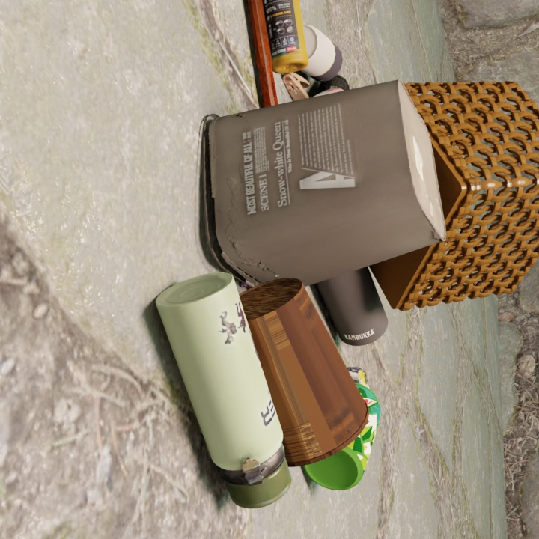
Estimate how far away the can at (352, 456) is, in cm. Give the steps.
Edge pixels: (375, 394), (318, 485)
Actual size parallel to the image plane ≈ 14.7 cm
Size in the image = √((375 - 318)² + (485 - 394)²) = 107 px
Focal length ≈ 690 px
Depth = focal length × actual size / size in the image = 690 × 14.7 / 107 = 94.8 cm
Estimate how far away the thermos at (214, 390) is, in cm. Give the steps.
Edge pixels: (190, 278), (266, 506)
Actual size parallel to the image plane ≈ 23.2 cm
Size in the image = √((266 - 190)² + (506 - 278)²) = 240 px
Depth = focal length × actual size / size in the image = 690 × 23.2 / 240 = 66.7 cm
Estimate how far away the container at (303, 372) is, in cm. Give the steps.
Edge pixels: (282, 278), (333, 455)
Actual size parallel to the image plane ≈ 20.1 cm
Size in the image = √((333 - 282)² + (455 - 278)²) = 184 px
Depth = focal length × actual size / size in the image = 690 × 20.1 / 184 = 75.4 cm
